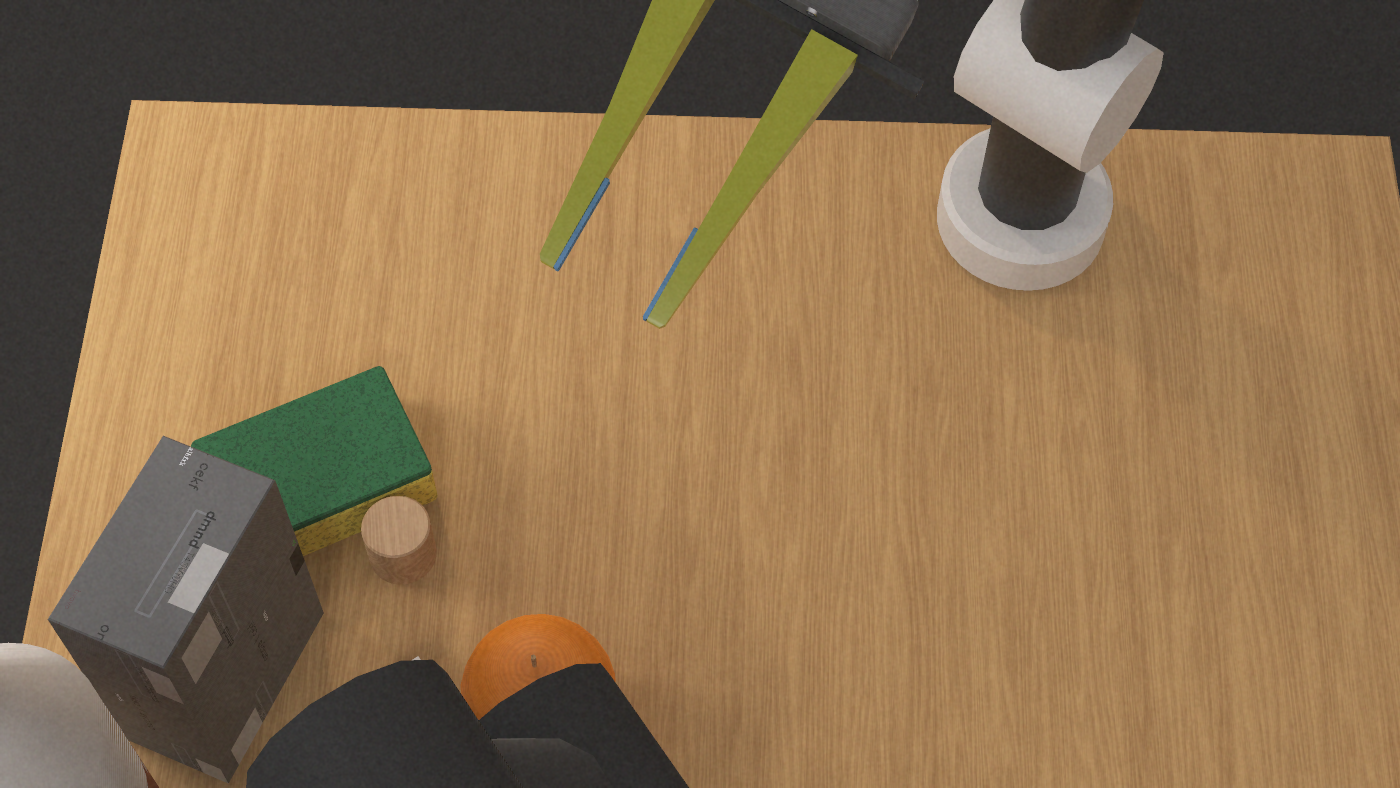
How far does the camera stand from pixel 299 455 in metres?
1.111

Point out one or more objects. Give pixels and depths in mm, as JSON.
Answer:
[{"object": "cylinder", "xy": [399, 540], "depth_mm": 1089}]

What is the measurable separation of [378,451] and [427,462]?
0.027 meters

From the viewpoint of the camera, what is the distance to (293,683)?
1087 mm

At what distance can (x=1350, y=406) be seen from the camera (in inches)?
46.21

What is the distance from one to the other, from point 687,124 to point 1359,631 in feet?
1.581

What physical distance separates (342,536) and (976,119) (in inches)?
44.68

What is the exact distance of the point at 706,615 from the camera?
110.8 cm

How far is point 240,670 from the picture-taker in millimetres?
1018

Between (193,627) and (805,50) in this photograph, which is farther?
(193,627)

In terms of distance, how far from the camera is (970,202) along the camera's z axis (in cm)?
119.7

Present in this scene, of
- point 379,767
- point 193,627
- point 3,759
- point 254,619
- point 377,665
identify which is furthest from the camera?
point 377,665

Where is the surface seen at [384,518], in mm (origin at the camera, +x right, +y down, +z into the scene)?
(-164, 65, 1095)

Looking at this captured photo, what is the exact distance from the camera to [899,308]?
3.946 feet

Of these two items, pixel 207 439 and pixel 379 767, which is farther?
pixel 207 439

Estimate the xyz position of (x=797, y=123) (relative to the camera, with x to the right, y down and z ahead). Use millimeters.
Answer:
(36, -100, 776)

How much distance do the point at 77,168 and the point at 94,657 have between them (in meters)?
1.197

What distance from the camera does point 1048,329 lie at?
1197 millimetres
